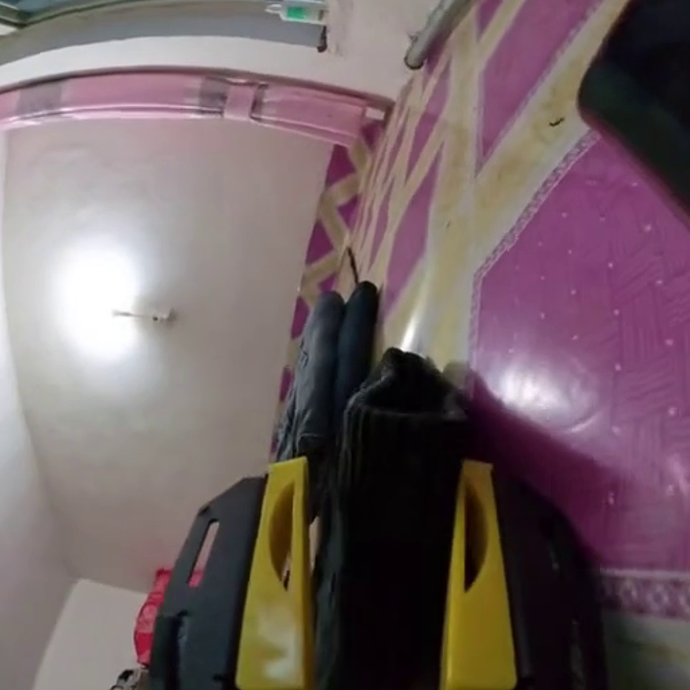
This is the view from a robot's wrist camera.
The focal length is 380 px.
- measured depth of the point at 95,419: 2.40m.
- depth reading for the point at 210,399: 2.38m.
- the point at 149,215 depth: 2.01m.
